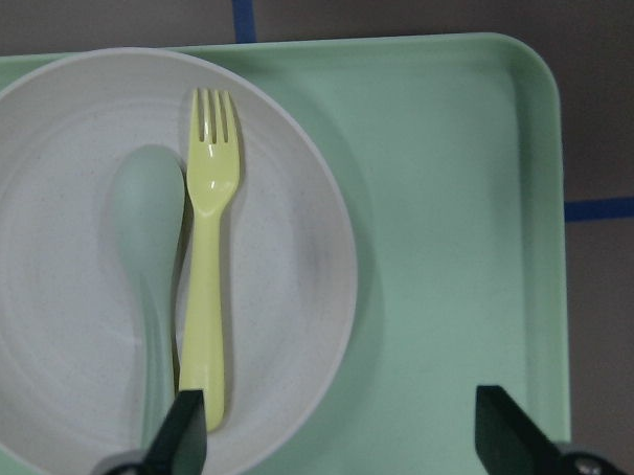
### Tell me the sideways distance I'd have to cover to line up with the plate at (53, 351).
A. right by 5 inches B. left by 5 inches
B.

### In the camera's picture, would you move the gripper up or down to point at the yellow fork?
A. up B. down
A.

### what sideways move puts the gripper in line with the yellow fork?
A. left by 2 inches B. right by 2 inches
A.

